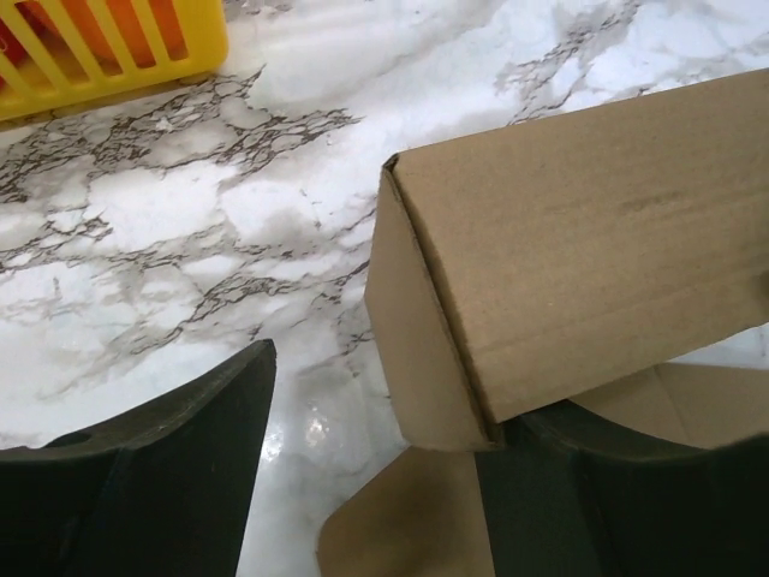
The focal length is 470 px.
What is the separation between the fingertips and the yellow basket at (63, 72) (mm)? A rough figure will do. Leave out the unit. 177
Is 60mm more than the distance from the fingertips to the box at (556, 255)? Return a boolean. false
